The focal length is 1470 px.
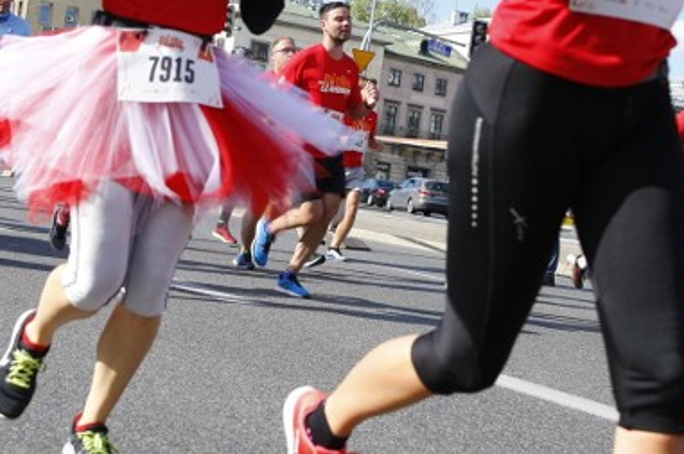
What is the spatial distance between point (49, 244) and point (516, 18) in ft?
33.8

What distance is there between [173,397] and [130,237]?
61.1 inches

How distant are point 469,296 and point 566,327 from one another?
7777 millimetres

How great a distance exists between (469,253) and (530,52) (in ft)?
1.47

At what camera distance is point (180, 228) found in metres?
4.40

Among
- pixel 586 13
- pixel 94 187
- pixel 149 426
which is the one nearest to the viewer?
pixel 586 13

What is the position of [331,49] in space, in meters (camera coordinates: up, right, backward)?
(1.51, -0.09, -12.41)

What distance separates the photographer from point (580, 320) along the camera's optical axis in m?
11.6

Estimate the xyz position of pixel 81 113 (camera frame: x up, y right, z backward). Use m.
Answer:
(0.34, -0.77, -4.33)

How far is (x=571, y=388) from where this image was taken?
7.44 meters

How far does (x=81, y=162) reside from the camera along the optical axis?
14.0 feet

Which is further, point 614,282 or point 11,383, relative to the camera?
point 11,383

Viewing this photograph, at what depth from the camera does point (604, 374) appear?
27.0 ft

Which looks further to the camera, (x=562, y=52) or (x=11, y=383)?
(x=11, y=383)

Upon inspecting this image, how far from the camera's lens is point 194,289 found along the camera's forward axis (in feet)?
34.1

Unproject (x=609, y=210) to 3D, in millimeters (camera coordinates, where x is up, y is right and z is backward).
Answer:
(34, 546, -3021)

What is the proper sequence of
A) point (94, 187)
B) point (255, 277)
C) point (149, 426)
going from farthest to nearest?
point (255, 277), point (149, 426), point (94, 187)

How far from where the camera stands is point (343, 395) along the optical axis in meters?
3.61

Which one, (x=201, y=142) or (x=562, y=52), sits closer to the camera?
(x=562, y=52)

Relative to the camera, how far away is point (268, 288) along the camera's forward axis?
11.3 metres

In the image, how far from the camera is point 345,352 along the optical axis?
7922 millimetres

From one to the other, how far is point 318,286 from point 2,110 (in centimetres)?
763

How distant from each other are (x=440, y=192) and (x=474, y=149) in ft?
192
